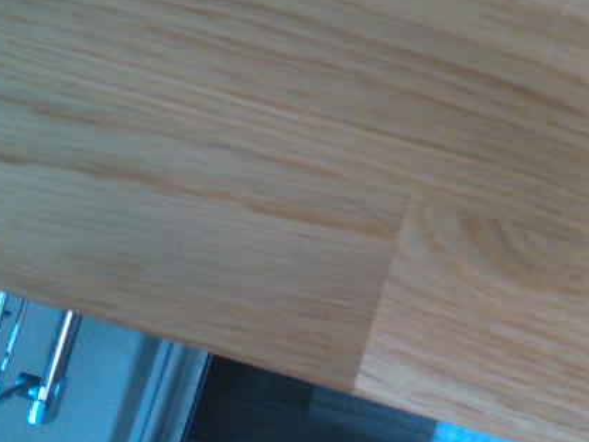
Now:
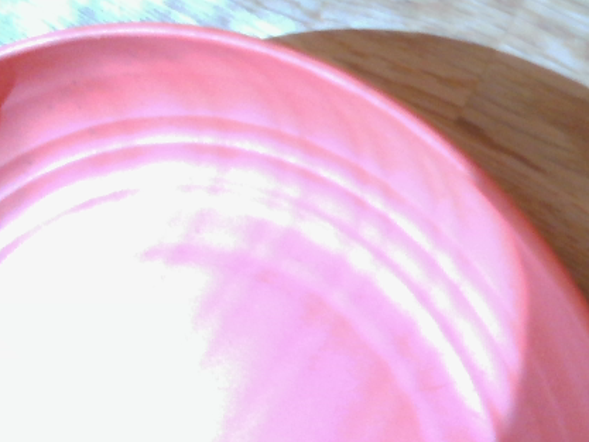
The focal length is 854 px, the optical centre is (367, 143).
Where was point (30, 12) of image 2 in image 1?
out of view
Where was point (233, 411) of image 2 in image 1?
out of view
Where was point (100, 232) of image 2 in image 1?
out of view
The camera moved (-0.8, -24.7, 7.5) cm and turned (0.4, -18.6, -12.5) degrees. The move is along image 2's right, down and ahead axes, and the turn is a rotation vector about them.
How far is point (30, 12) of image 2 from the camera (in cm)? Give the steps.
Same point in image 1: out of view, so can't triangulate
Estimated depth ≈ 20.3 cm
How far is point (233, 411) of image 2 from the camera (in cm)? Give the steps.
Same point in image 1: out of view, so can't triangulate
Estimated depth ≈ 17.3 cm
